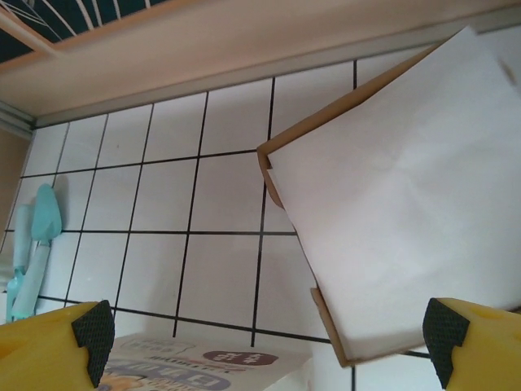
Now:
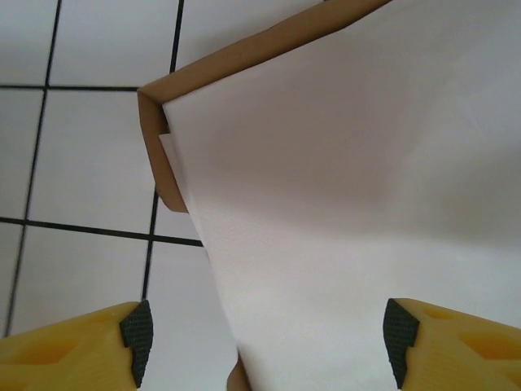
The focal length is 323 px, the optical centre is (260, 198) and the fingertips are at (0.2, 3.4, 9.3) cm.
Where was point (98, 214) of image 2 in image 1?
[230, 223]
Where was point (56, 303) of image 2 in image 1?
[208, 277]
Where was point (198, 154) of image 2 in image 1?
[287, 177]
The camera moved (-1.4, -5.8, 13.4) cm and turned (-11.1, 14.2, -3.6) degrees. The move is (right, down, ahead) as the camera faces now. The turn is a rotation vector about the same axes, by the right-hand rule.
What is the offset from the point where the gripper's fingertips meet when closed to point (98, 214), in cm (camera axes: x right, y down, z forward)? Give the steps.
Match in image 1: (230, 223)
Lens distortion: small
Without the rotation = (230, 223) rotated by (11.1, -14.2, 3.6) degrees = (145, 155)
Disparity in y = 155 - 214 = -59 px
Pixels from centre = 155 - 198 = -43 px
Depth = (focal length · move down - pixels from centre · move ahead) / disparity = (323 · (-5.8) - (-43) · 13.4) / (-59) = (-1873.4 - (-576.2)) / (-59) = -1297.2 / (-59) = 22.0 cm
Right of the camera = (x - centre x) · depth / focal length = (98 - 260) · 22.0 / 323 = -11.0 cm
Down from the camera = (y - centre y) · depth / focal length = (214 - 198) · 22.0 / 323 = 1.1 cm
From the fingertips = (right, down, depth) - fingertips = (-11.0, 1.1, 22.0) - (0.2, 3.4, 9.3) = (-11.2, -2.3, 12.7) cm
Between the fingers? no
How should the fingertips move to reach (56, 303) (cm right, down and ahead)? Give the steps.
Match in image 1: (208, 277)
Lens distortion: small
Without the rotation = (208, 277) rotated by (11.1, -14.2, 3.6) degrees = (120, 210)
Disparity in y = 210 - 303 = -93 px
Pixels from centre = 210 - 198 = 12 px
Depth = (focal length · move down - pixels from centre · move ahead) / disparity = (323 · (-5.8) - 12 · 13.4) / (-93) = (-1873.4 - 160.8) / (-93) = -2034.2 / (-93) = 21.9 cm
Right of the camera ≈ -14.0 cm
Down from the camera ≈ 7.2 cm
From the fingertips = (right, down, depth) - fingertips = (-14.0, 7.2, 21.9) - (0.2, 3.4, 9.3) = (-14.2, 3.8, 12.6) cm
Between the fingers? no
